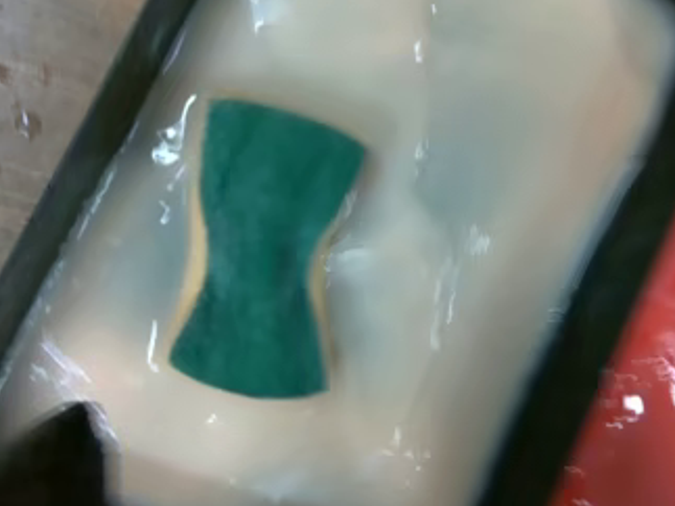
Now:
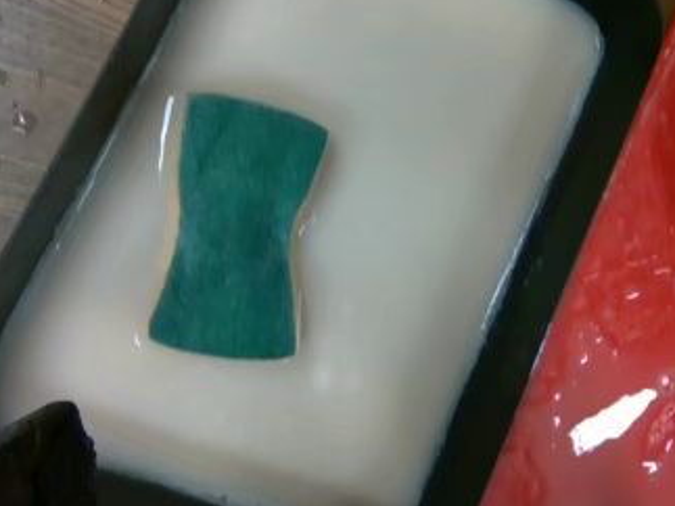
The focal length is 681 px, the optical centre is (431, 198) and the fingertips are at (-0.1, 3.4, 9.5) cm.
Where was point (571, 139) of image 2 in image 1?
[641, 148]
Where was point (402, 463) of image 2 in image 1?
out of view
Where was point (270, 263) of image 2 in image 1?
[293, 292]
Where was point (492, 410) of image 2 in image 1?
[543, 450]
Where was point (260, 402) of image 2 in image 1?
[287, 443]
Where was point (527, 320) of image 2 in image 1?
[585, 350]
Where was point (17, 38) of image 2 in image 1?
[20, 29]
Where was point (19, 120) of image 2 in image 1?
[23, 121]
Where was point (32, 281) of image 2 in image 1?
[37, 300]
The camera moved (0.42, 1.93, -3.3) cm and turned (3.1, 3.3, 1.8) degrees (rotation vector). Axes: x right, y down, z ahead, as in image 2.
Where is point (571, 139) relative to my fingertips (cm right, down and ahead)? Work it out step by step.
Same point in image 1: (641, 148)
Lens distortion: small
With the camera's turn undone = (641, 148) rotated by (-3.1, -3.3, -1.8) degrees = (597, 180)
Disparity in y = 180 - 139 = 41 px
Pixels from centre = 180 - 198 = -18 px
Depth = (focal length · move down - pixels from centre · move ahead) / disparity = (681 · 1.93 - (-18) · (-3.3)) / 41 = (1314.33 - 59.4) / 41 = 1254.93 / 41 = 30.6 cm
Right of the camera = (x - centre x) · depth / focal length = (571 - 431) · 30.6 / 681 = 6.3 cm
Down from the camera = (y - centre y) · depth / focal length = (139 - 198) · 30.6 / 681 = -2.7 cm
From the fingertips = (right, down, depth) - fingertips = (6.3, -2.7, 30.6) - (-0.1, 3.4, 9.5) = (6.4, -6.1, 21.1) cm
Would closing now pinch that exact spot? no
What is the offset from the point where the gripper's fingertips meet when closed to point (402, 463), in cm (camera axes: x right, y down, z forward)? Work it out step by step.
Same point in image 1: out of view, so can't triangulate
Depth by eye ≈ 28.3 cm
Right of the camera = (x - centre x) · depth / focal length = (402 - 431) · 28.3 / 681 = -1.2 cm
Down from the camera = (y - centre y) · depth / focal length = (463 - 198) · 28.3 / 681 = 11.0 cm
From the fingertips = (right, down, depth) - fingertips = (-1.2, 11.0, 28.3) - (-0.1, 3.4, 9.5) = (-1.1, 7.6, 18.8) cm
Would closing now pinch that exact spot? no
